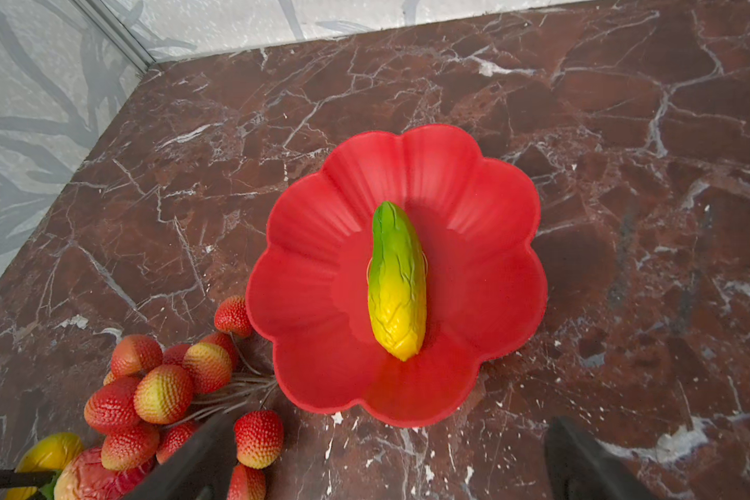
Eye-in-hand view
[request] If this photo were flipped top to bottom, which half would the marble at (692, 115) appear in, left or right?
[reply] Right
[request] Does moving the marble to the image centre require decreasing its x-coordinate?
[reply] Yes
